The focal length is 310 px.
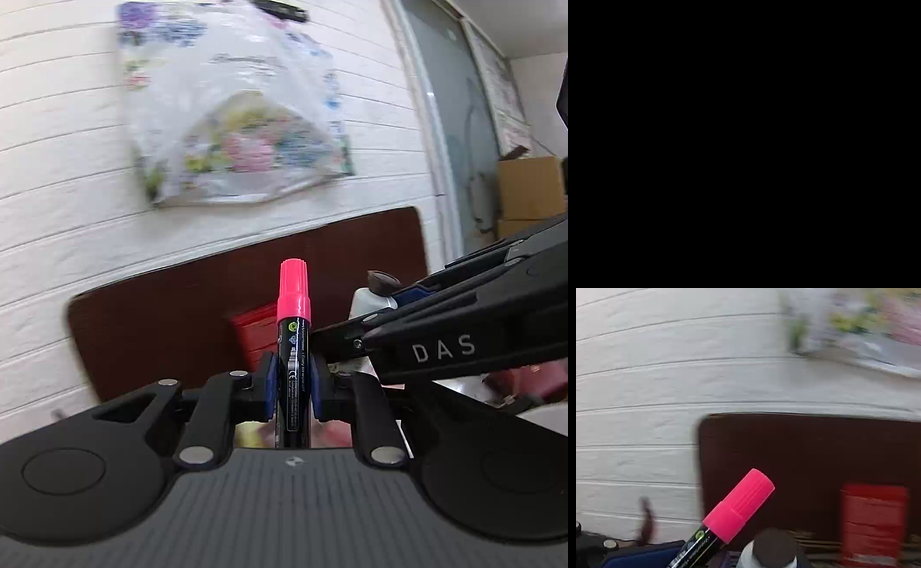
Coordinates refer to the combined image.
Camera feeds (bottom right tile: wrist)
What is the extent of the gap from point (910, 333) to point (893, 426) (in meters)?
0.136

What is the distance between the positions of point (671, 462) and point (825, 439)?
0.254 m

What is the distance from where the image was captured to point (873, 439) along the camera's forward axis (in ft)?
1.383

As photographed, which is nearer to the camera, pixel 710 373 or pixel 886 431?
pixel 886 431

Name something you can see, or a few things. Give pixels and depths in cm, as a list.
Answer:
- red box [875,527]: 39.9 cm

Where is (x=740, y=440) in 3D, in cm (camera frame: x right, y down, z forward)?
(-1.2, 1.9, 46.5)

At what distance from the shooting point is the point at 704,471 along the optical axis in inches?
19.23

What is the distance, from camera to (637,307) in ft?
1.555

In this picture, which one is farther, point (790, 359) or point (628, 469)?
point (628, 469)

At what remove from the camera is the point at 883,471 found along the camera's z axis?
42.4 centimetres

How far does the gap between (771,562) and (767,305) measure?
0.404 meters

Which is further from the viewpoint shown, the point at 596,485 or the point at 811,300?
the point at 596,485

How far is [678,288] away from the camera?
454 millimetres

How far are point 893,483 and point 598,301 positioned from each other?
1.920 ft

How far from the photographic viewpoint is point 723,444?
47.3 centimetres

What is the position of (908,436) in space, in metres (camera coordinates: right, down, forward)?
(0.229, 0.005, 0.409)

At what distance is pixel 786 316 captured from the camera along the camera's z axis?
412 mm

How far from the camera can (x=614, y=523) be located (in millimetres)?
560
